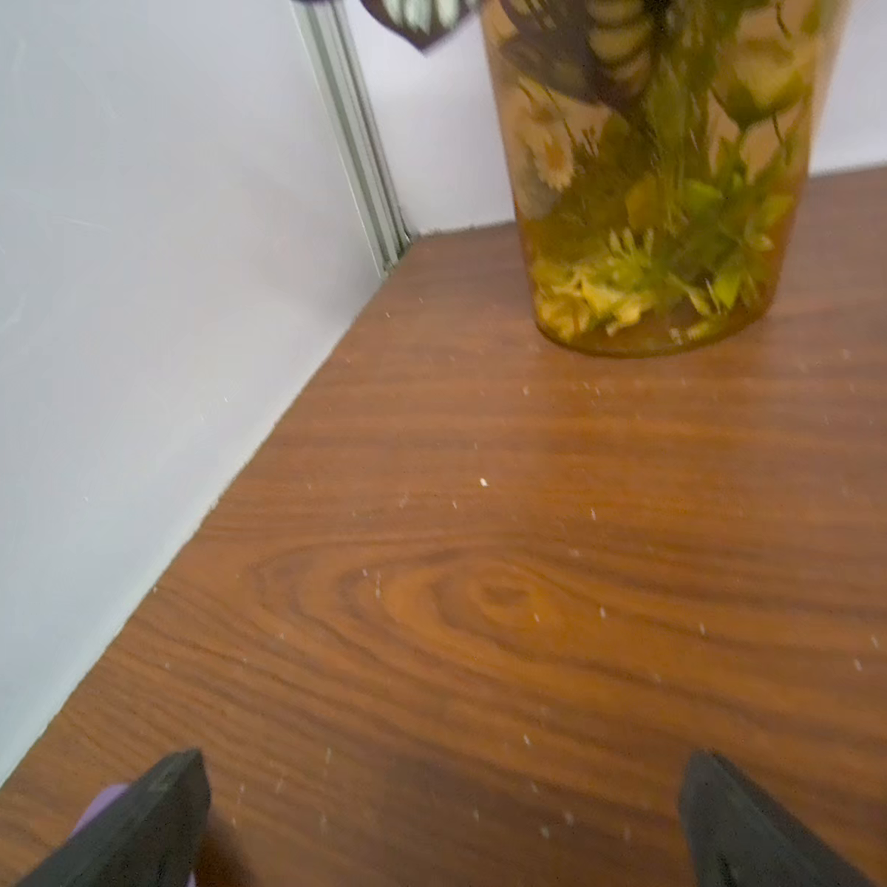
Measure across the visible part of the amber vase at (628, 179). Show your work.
True size: about 14.4 cm
Endpoints: (509, 179), (806, 179)
Apparent size = 806 - 509 = 297 px
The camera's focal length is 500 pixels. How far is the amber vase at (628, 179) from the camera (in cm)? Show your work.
Depth = focal length * true size / apparent size = 500 * 14.4 / 297 = 24.2 cm
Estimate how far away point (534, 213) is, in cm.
27.2
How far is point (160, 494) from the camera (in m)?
0.337
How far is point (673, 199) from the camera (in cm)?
23.9
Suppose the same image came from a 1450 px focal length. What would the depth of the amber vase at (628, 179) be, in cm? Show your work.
Depth = focal length * true size / apparent size = 1450 * 14.4 / 297 = 70.3 cm
